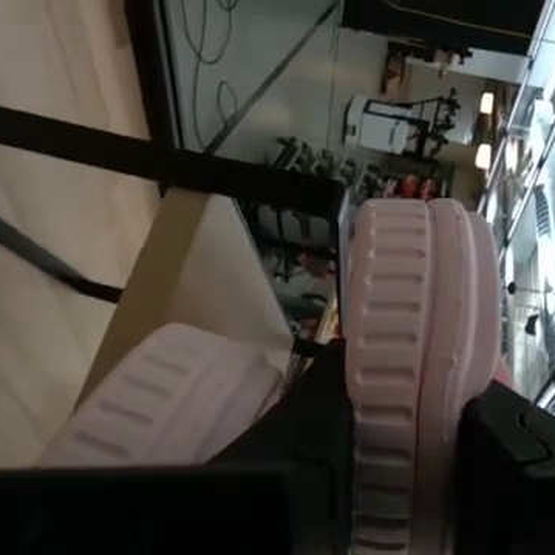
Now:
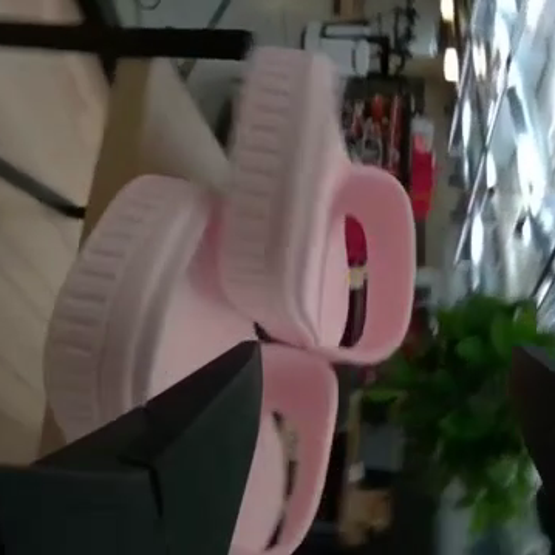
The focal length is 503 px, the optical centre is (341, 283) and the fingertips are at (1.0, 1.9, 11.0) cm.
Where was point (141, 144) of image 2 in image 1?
[180, 286]
